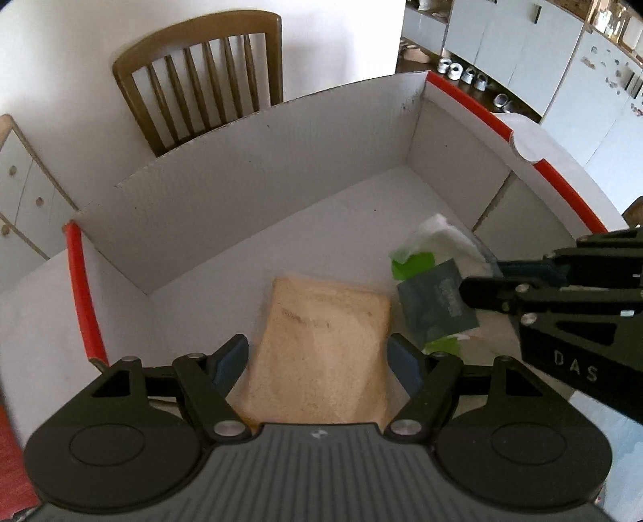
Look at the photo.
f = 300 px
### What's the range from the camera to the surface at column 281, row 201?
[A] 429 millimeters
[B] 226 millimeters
B

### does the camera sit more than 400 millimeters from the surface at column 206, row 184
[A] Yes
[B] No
B

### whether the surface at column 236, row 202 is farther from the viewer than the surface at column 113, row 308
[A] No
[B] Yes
B

